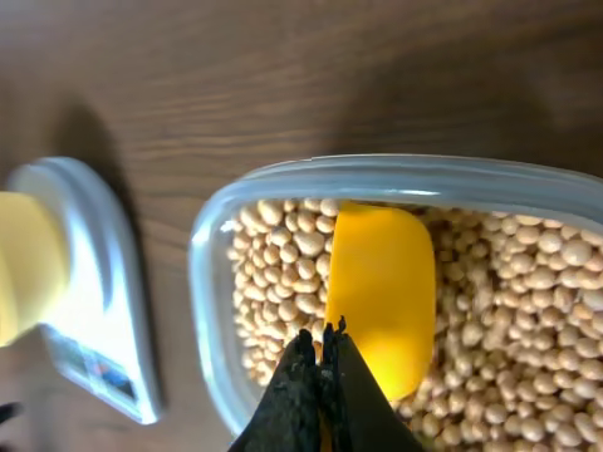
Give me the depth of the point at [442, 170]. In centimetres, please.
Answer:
It's 10.7 centimetres away.
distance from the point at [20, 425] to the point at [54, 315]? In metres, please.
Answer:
approx 0.418 metres
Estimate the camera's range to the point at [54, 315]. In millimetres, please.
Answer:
Somewhere near 321 millimetres.
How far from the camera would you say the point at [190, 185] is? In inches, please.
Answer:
Around 10.5 inches.
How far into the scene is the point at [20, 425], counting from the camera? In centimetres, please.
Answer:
60.1 centimetres, roughly.
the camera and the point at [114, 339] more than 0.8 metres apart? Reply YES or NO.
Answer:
NO
